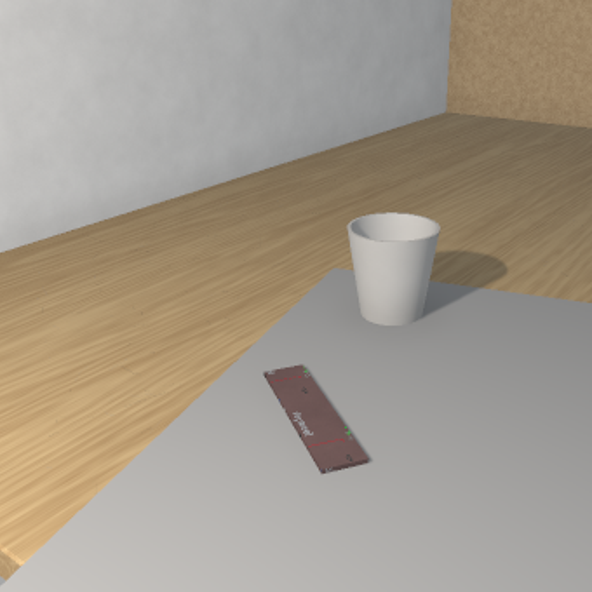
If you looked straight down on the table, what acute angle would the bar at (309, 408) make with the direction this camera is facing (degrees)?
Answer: 17
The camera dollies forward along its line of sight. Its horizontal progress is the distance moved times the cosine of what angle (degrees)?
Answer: 24
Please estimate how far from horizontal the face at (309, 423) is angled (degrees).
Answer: 1
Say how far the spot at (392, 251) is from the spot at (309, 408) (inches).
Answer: 7
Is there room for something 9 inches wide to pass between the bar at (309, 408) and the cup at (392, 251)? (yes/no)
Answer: No
